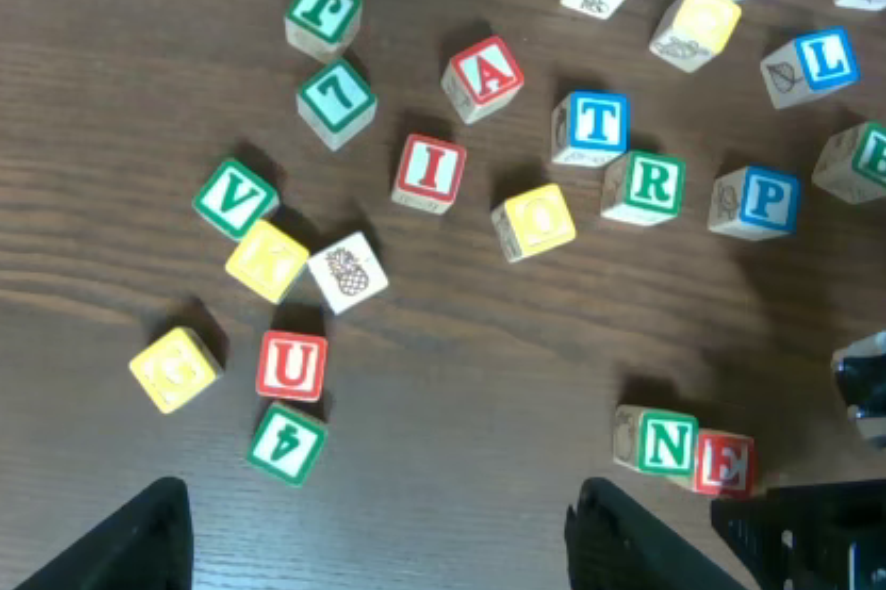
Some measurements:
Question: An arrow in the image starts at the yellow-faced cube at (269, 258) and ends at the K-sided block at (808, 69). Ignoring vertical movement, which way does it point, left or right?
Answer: right

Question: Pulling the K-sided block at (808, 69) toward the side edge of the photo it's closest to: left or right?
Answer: right

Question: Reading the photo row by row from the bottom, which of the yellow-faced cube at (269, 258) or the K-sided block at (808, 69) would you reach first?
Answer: the yellow-faced cube

